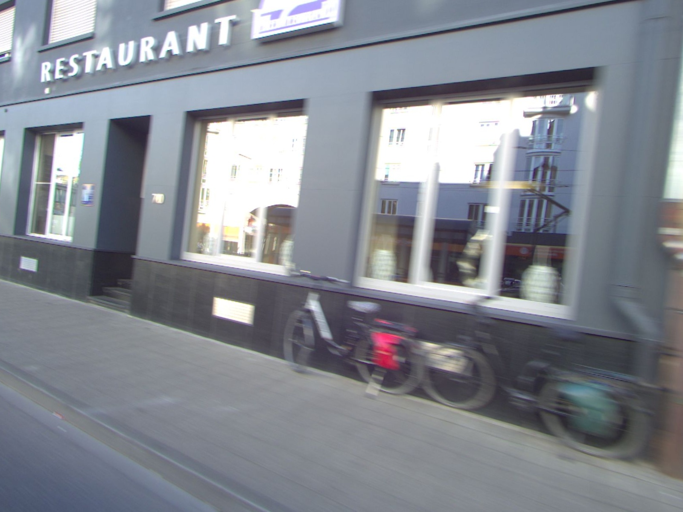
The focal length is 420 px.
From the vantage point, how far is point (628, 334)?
372 centimetres

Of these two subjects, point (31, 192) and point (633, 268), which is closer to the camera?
point (633, 268)

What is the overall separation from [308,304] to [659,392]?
3.41 metres

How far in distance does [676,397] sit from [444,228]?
941cm

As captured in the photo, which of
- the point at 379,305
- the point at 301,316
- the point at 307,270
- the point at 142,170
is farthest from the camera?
the point at 142,170

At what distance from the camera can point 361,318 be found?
4.60 meters

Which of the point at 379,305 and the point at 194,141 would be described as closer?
the point at 379,305

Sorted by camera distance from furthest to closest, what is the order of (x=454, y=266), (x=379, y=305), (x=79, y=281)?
1. (x=454, y=266)
2. (x=79, y=281)
3. (x=379, y=305)

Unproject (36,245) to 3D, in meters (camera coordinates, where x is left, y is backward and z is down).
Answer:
(6.42, -8.64, -0.21)

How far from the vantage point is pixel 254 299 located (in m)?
5.74

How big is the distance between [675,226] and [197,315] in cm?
569

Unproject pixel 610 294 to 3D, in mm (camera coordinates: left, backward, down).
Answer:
(-2418, -3877, 337)

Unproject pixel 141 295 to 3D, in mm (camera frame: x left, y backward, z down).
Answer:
(3361, -6962, 638)

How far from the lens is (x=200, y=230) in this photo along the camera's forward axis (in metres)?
7.52

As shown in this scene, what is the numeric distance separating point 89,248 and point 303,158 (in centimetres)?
487

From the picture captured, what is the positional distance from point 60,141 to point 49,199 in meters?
1.28

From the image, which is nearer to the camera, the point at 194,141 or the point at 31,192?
the point at 194,141

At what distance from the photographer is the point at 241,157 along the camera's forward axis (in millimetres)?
8739

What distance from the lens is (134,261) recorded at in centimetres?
855

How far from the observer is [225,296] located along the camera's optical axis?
6031 millimetres

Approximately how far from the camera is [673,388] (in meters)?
3.54

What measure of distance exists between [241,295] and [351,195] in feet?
6.83

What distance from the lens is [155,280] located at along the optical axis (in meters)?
6.78
